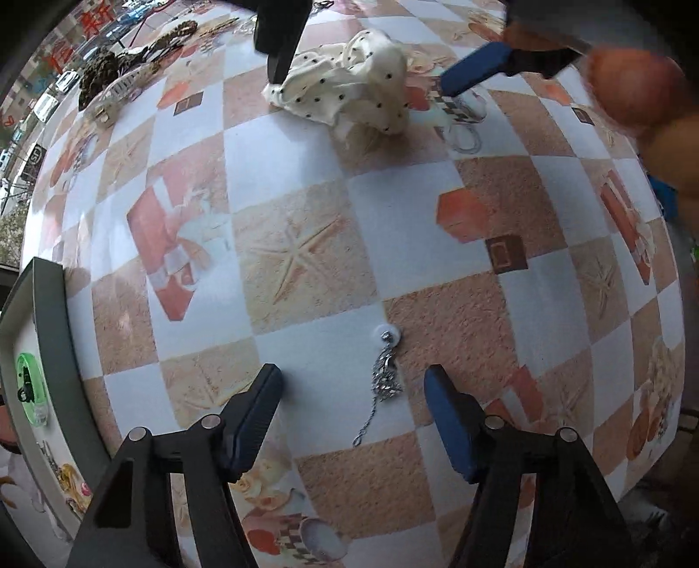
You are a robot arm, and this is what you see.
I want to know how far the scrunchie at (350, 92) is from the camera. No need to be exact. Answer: That's 9 cm.
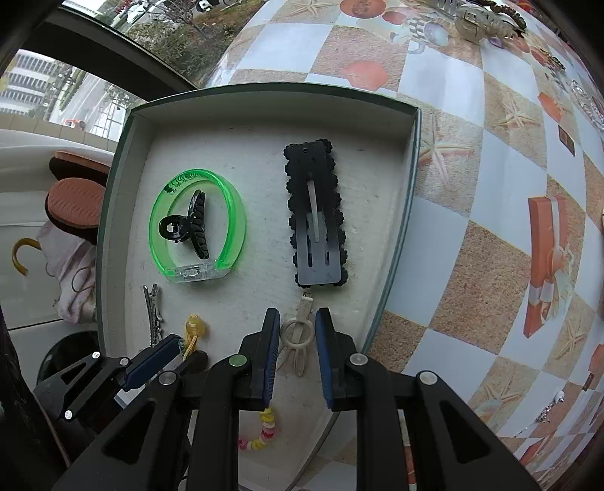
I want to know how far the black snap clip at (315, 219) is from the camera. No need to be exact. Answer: That's 12 cm.
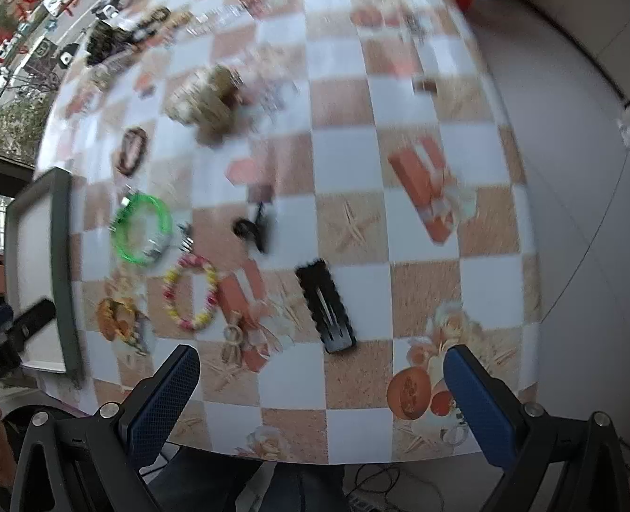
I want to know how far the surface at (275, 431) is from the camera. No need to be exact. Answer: That's 25 cm.
